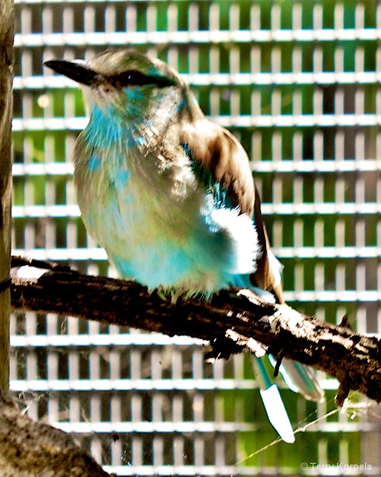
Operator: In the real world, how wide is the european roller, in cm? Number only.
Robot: 10.2
